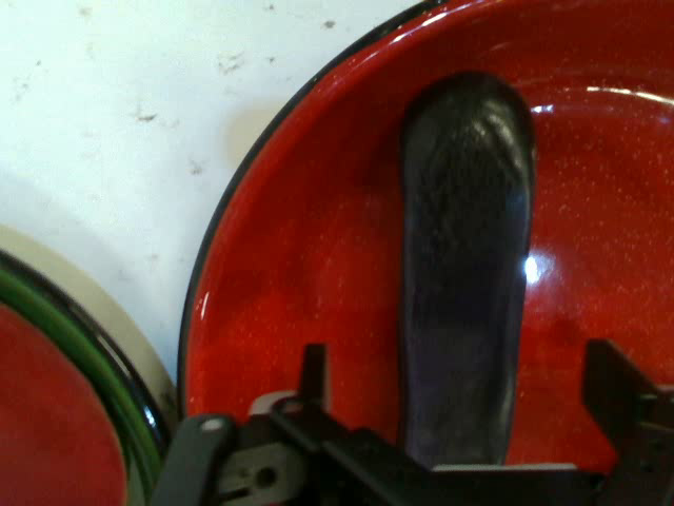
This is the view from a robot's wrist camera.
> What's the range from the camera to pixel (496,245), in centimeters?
18.1 cm
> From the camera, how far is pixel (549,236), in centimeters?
21.3 cm
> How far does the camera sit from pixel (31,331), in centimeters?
21.7 cm
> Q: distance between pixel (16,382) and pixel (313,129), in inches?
5.3 in
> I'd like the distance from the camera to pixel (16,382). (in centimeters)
21.9 cm
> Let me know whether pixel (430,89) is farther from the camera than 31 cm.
No
